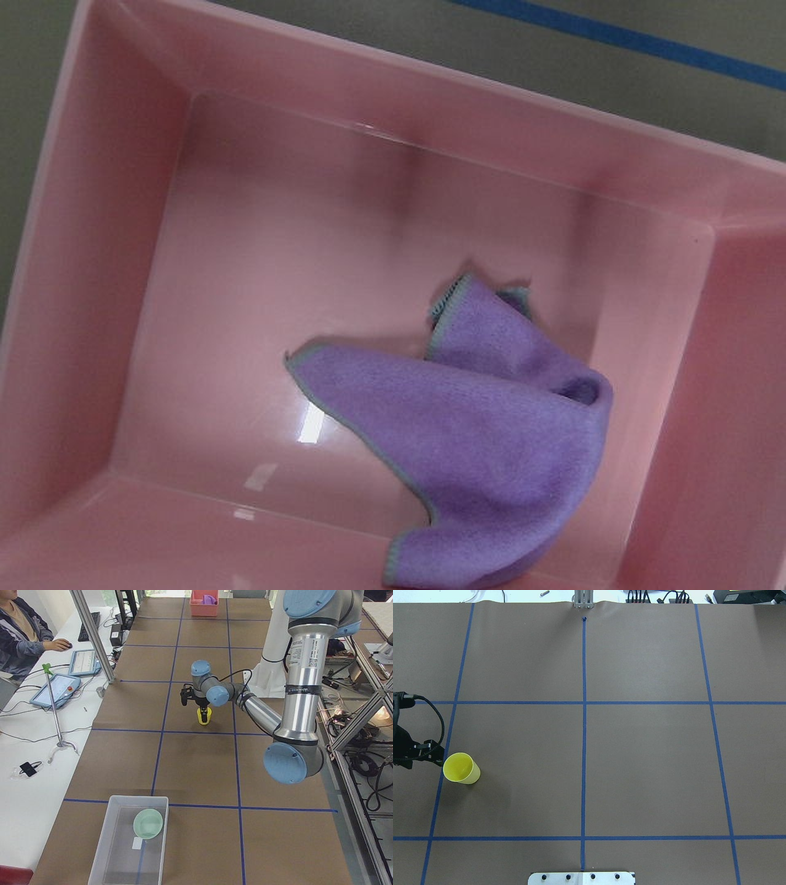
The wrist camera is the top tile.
I need the actual distance from the purple cloth seen at [485, 449] to the pink bin seen at [260, 222], not the on-screen one. Round it.
17 centimetres.

Measure the straight-line distance from the spot at [651, 245] to the spot at [282, 145]. Round it.
21 centimetres.

how far the spot at [7, 105] from the spot at [147, 531]
Round it.
24 centimetres.

